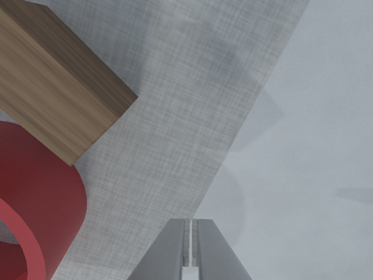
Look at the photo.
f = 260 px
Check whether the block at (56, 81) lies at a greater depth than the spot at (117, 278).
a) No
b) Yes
a
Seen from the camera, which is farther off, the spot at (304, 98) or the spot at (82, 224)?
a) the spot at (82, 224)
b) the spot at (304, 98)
a
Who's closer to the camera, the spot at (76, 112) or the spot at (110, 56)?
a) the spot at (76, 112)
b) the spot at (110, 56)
a
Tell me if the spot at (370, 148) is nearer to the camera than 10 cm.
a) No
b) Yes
a
